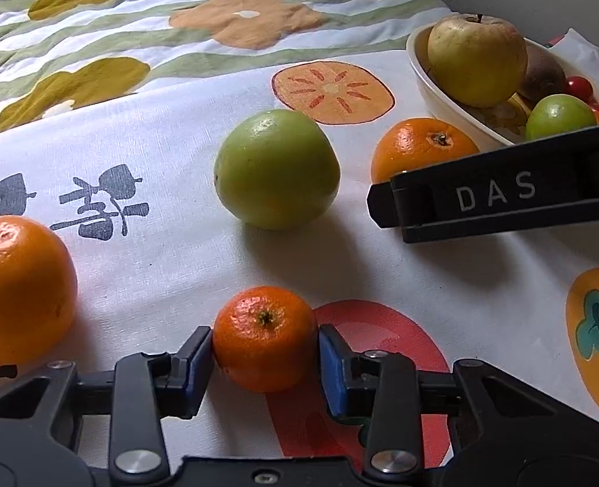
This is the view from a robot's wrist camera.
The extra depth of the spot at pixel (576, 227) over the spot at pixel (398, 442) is 0.157 m.
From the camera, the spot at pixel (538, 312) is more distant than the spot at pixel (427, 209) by 0.081 m.
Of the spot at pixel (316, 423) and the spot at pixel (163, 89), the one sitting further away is the spot at pixel (163, 89).
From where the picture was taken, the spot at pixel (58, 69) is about 0.597 m away.
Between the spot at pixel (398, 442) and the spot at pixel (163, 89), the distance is 0.268 m.
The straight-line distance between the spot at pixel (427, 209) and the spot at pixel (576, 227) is 0.182 m.
